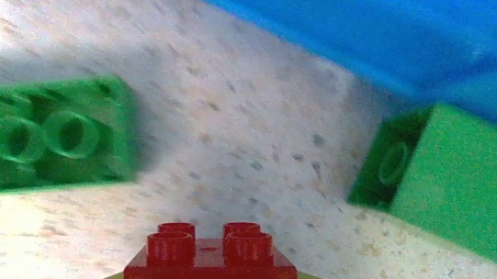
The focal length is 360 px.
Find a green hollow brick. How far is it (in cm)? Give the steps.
Location: (428, 173)
Edges: (422, 229), (468, 115)
Apparent size = √((468 - 422)² + (229 - 115)²) = 123 px
True size ≈ 3.2 cm
Distance = focal length × true size / apparent size = 360 × 3.2 / 123 = 9.4 cm
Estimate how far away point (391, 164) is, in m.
0.11
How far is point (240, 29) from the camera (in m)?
0.12
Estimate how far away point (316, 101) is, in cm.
12.3
